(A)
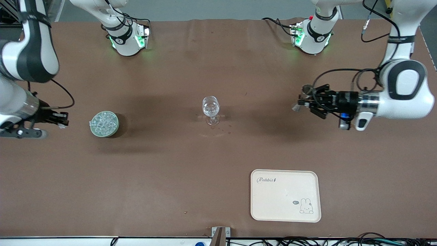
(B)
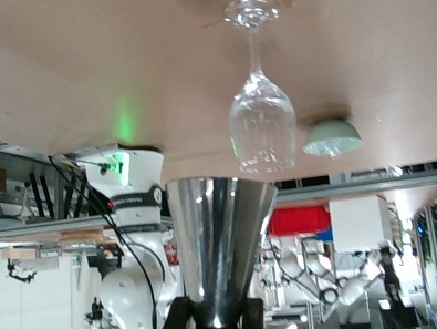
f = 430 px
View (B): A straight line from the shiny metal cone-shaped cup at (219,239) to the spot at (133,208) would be 945 mm long.
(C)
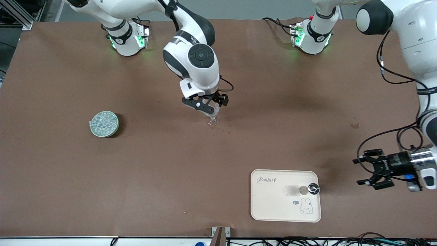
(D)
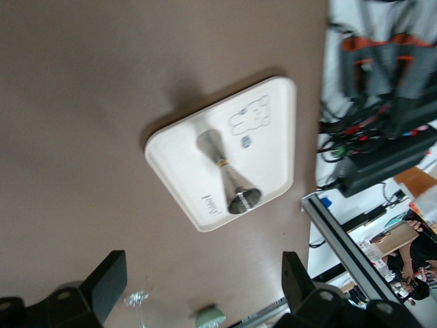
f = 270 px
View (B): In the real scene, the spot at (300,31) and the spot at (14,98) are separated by 482 mm, point to point.
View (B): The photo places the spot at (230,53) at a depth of 634 mm.
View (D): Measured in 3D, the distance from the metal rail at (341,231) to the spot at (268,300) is 1125 mm.
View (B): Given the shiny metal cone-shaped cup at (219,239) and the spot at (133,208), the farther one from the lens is the spot at (133,208).
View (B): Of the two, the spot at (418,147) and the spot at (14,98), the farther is the spot at (418,147).
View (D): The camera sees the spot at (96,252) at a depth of 472 mm.
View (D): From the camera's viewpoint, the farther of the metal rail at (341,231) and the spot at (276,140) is the metal rail at (341,231).
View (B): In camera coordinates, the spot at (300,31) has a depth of 585 mm.
